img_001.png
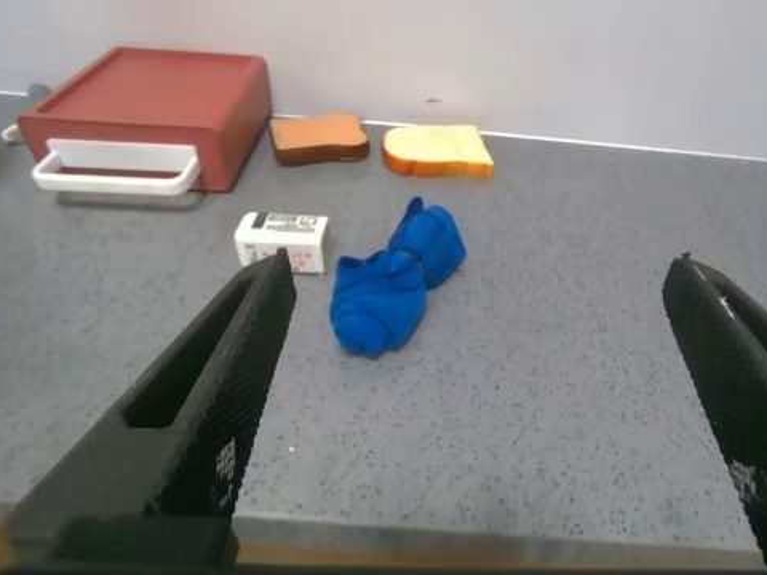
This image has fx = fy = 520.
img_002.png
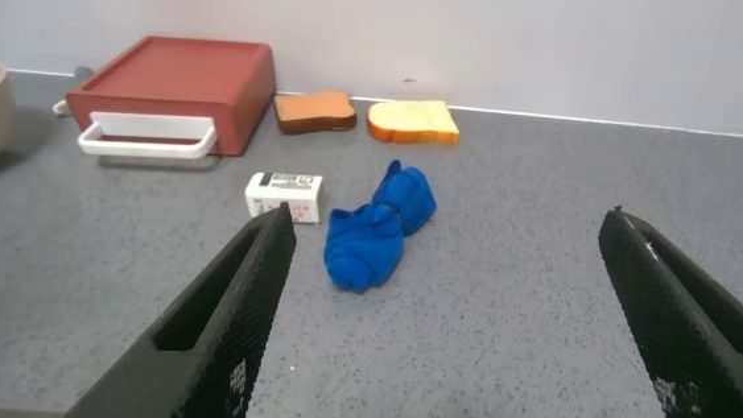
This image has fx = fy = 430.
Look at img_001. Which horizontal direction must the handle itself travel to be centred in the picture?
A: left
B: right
B
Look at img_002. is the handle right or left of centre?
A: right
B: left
B
